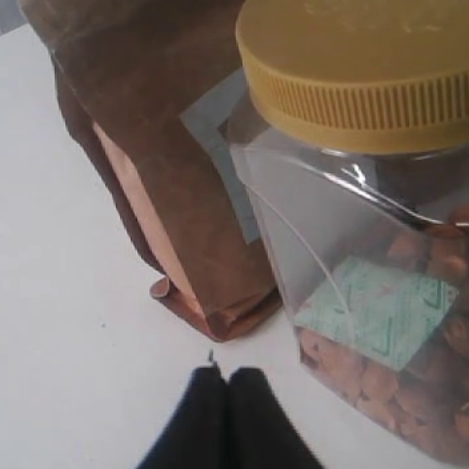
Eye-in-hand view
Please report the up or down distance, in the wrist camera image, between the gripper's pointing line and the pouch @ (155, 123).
2.7cm up
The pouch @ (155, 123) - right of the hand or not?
no
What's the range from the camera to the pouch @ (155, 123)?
24.0cm
